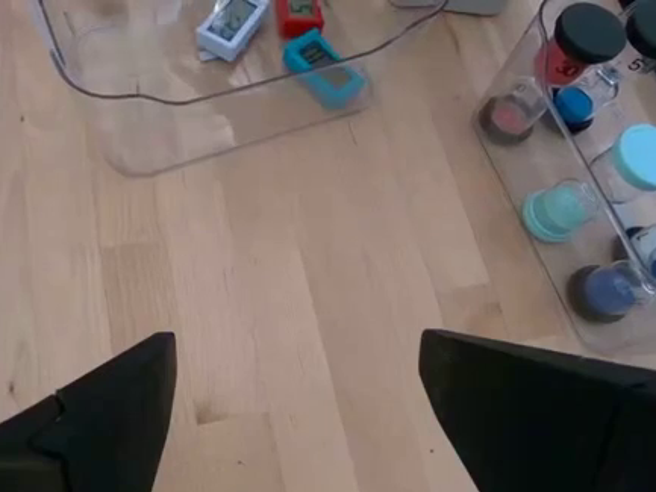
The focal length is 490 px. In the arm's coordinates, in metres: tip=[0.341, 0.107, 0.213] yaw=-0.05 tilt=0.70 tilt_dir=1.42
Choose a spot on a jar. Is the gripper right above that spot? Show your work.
Jar: at (643, 165)
Where the gripper would land: (245, 411)
Gap right in the picture: about 0.237 m
Gap up in the picture: about 0.142 m
Picture right, in the arm's axes = (cos(yaw), sin(yaw)) = (cos(-0.05), sin(-0.05)) = (0.999, -0.050)
Picture up, in the arm's axes = (-sin(yaw), cos(yaw)) = (0.050, 0.999)
Move = gap right * picture right + gap up * picture up = 0.237 * (0.999, -0.050) + 0.142 * (0.050, 0.999) = (0.244, 0.130) m
New position = tip + move = (0.341, 0.107) + (0.244, 0.130) = (0.585, 0.237) m
Distance to move = sqrt(0.244^2 + 0.130^2) = 0.276 m
Lined up (within 0.02 m)? 0.276 >= 0.02, so no
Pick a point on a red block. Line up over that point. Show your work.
Red block: at (293, 28)
Where the gripper would land: (245, 411)
Gap right in the picture: about 0.034 m
Gap up in the picture: about 0.308 m
Picture right, in the arm's axes = (cos(yaw), sin(yaw)) = (cos(-0.05), sin(-0.05)) = (0.999, -0.050)
Picture up, in the arm's axes = (-sin(yaw), cos(yaw)) = (0.050, 0.999)
Move = gap right * picture right + gap up * picture up = 0.034 * (0.999, -0.050) + 0.308 * (0.050, 0.999) = (0.049, 0.306) m
New position = tip + move = (0.341, 0.107) + (0.049, 0.306) = (0.390, 0.413) m
Distance to move = sqrt(0.049^2 + 0.306^2) = 0.310 m
Lined up before moving (within 0.02 m)? 0.310 >= 0.02, so no
